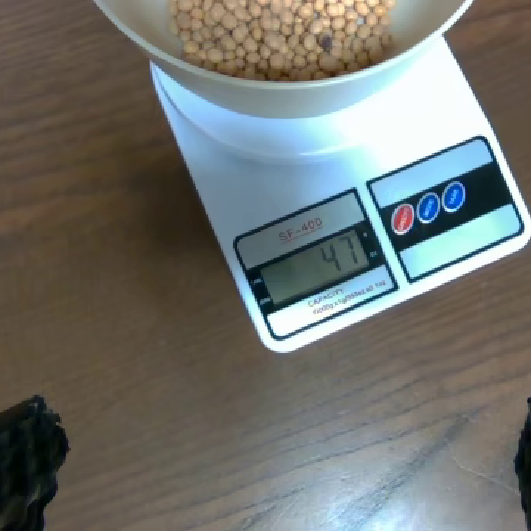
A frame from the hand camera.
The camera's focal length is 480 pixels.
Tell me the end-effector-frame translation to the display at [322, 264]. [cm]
Right by 1.4 centimeters; down by 3.3 centimeters; forward by 14.6 centimeters

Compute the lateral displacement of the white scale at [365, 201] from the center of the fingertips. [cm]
Right by 3.6 centimeters

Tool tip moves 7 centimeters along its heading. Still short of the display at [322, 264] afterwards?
Yep

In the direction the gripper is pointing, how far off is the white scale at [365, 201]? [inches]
6.4 inches

